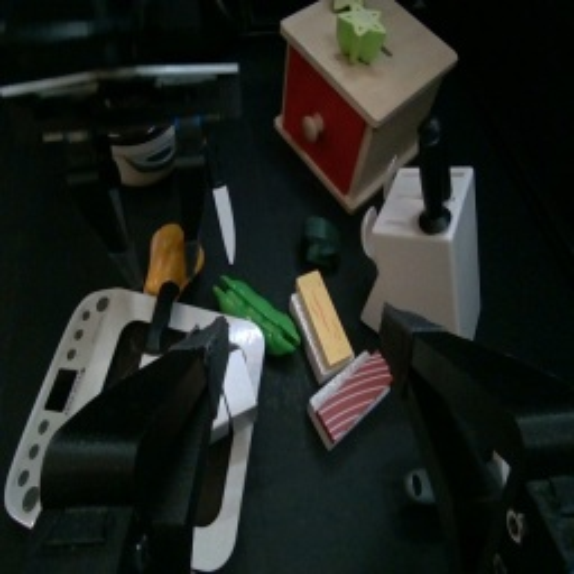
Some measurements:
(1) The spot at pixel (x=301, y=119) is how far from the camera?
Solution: ~43.7 cm.
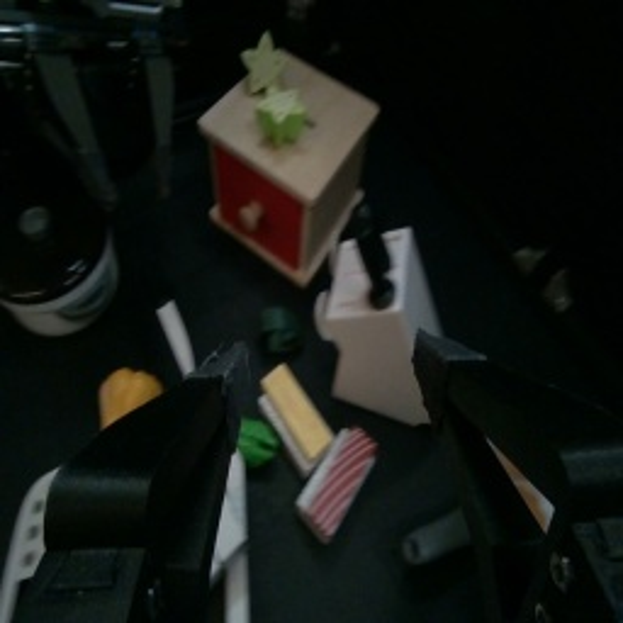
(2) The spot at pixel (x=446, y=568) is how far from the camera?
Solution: ~34.1 cm.
